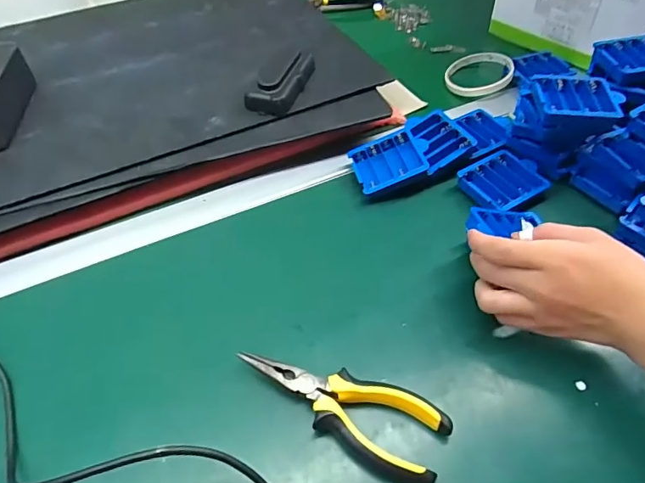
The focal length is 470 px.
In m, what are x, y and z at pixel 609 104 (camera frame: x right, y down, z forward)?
(0.261, -0.124, 0.429)

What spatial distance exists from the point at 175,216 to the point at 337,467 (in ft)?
0.91

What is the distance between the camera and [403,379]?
1.182ft

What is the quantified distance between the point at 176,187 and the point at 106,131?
0.297ft

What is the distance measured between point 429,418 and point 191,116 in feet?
1.21

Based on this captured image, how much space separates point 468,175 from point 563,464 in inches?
10.44

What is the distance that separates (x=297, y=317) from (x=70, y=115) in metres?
0.33

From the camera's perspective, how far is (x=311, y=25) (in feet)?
1.98

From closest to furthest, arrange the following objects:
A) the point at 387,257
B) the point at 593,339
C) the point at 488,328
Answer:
1. the point at 593,339
2. the point at 488,328
3. the point at 387,257

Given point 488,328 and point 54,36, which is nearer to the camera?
point 488,328

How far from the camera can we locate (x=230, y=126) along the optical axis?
1.594 ft

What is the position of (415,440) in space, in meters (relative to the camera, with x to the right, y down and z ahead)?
(0.065, 0.140, 0.333)

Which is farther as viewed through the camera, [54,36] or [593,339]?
[54,36]

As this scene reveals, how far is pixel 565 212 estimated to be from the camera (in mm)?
486

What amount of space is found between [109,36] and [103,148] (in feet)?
0.75

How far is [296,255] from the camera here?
0.45 meters

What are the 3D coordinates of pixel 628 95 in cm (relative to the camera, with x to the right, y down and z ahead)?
(28.5, -13.6, 43.8)

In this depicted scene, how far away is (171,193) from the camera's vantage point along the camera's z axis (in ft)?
1.57

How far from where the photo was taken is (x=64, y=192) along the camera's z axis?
1.436 feet

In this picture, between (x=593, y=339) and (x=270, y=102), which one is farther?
(x=270, y=102)

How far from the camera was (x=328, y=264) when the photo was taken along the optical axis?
442 millimetres

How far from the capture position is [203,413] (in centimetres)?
35.9

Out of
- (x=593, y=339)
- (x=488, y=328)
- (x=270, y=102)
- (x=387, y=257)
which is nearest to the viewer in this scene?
(x=593, y=339)
